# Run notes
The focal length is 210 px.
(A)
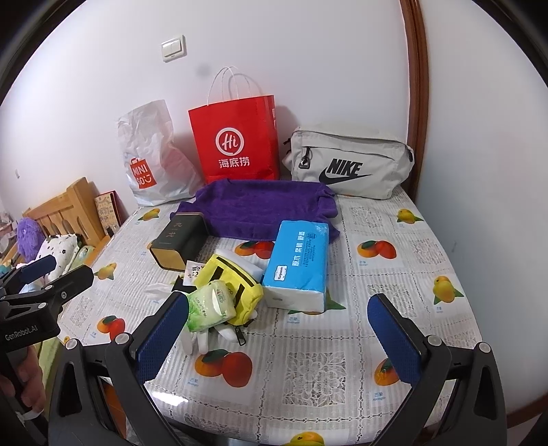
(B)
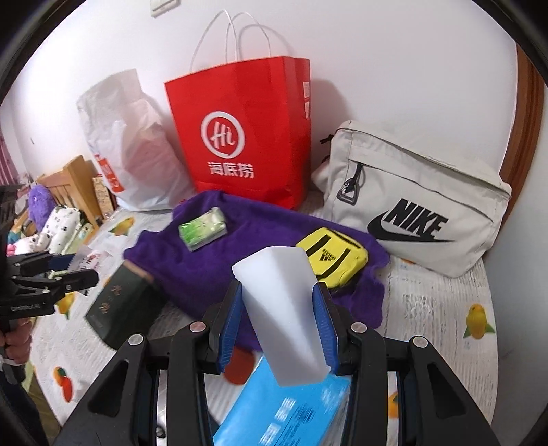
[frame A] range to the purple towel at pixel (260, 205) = 54.7 centimeters
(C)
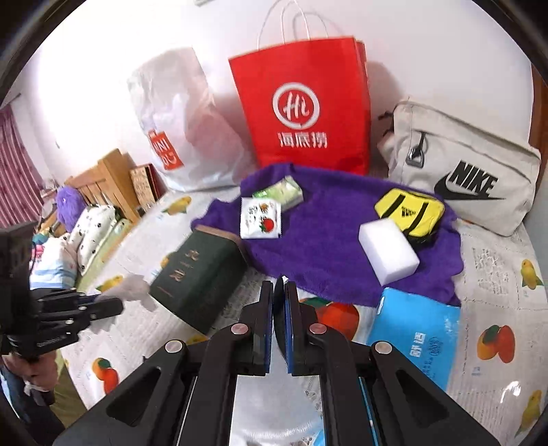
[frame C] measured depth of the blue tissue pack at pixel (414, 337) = 13.1 centimeters
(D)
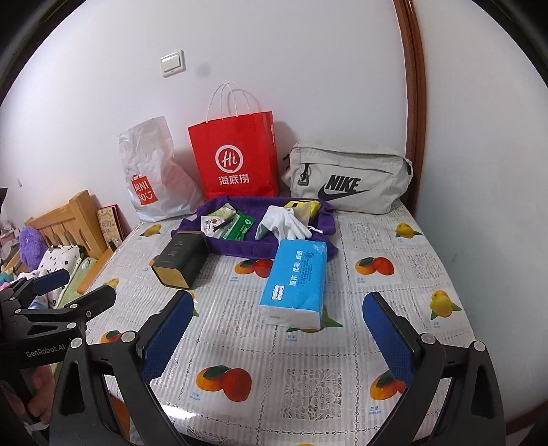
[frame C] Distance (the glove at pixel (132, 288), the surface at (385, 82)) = 53.7 centimeters
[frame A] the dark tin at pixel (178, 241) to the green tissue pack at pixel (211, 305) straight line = 17.0 centimeters
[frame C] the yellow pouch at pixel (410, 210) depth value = 26.8 centimeters
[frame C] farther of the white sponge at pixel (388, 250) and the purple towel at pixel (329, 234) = the purple towel
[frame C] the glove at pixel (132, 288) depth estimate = 17.4 centimeters
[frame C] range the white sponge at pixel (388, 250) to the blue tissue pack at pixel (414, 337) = 11.6 centimeters
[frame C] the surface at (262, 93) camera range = 31.4 centimeters
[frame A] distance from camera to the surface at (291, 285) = 27.9 centimeters
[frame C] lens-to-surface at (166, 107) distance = 30.7 centimeters
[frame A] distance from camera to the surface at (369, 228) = 44.3 centimeters
